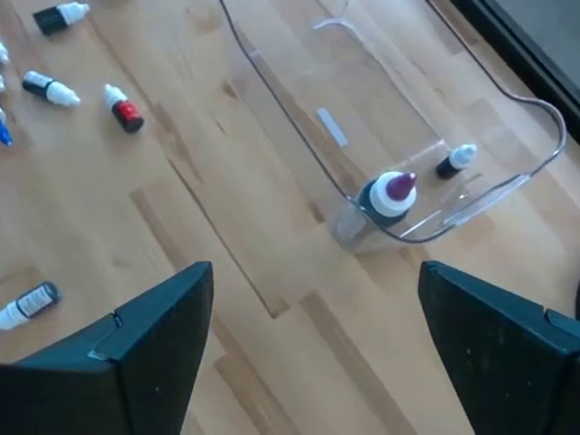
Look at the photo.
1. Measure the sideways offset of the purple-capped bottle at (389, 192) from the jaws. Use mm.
Right by 54 millimeters.
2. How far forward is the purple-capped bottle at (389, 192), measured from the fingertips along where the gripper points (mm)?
144 millimeters.
